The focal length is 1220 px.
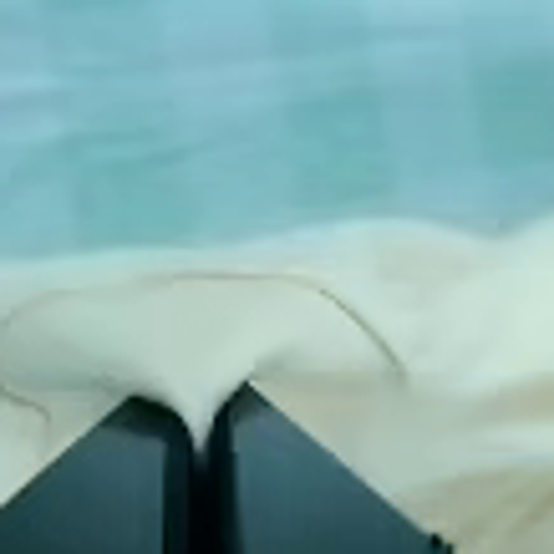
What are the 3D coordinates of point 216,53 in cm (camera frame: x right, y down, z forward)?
(-2.0, -7.5, 40.5)

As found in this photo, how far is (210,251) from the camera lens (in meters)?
0.400

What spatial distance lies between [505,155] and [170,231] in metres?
0.131

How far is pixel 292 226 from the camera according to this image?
41.2 cm

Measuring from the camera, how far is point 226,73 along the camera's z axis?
404mm

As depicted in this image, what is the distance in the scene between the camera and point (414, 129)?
430 mm

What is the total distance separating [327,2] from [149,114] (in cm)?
8.1

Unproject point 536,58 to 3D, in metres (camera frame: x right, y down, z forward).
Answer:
(0.096, -0.081, 0.456)

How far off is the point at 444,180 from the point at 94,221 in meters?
0.128

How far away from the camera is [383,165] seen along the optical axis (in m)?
0.425

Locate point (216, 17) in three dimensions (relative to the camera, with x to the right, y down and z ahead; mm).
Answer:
(-21, -88, 409)

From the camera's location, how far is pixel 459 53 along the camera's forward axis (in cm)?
44.1

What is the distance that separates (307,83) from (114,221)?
8.3 cm

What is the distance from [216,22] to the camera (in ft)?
1.343

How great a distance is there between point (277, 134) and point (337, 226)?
38mm

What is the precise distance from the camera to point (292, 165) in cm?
41.2

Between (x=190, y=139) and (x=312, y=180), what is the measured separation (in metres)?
0.045

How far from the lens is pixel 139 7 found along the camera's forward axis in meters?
0.399
